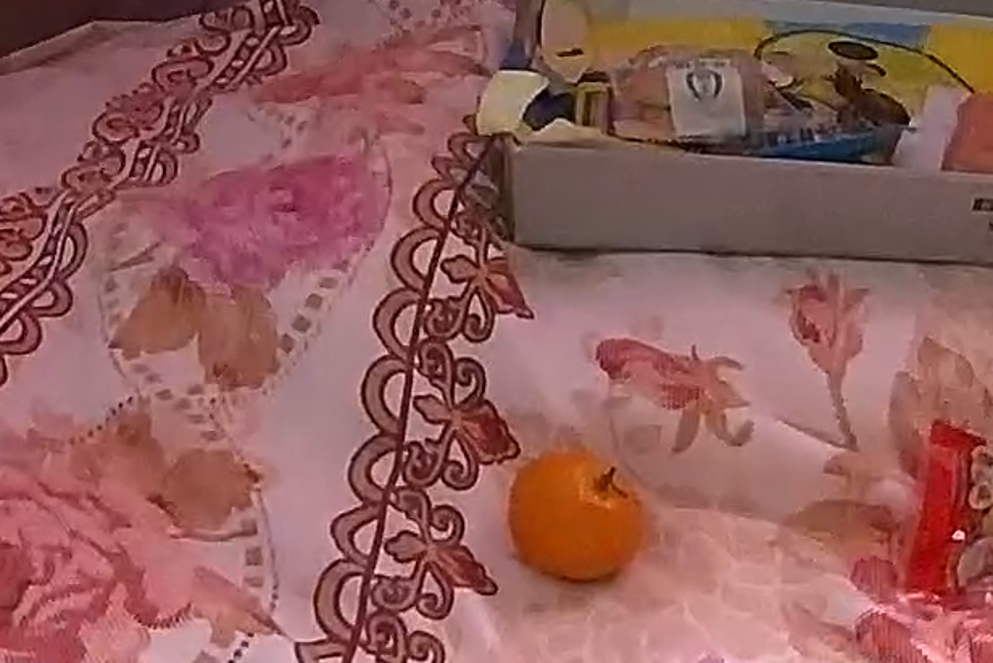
- Tell me if the grey shallow box seen at (x=571, y=195) is up or down from the small orange seen at (x=581, y=523) in this photo.
- Up.
- Does the small orange seen at (x=581, y=523) have a width below 2 centimetres? (yes/no)
- No.
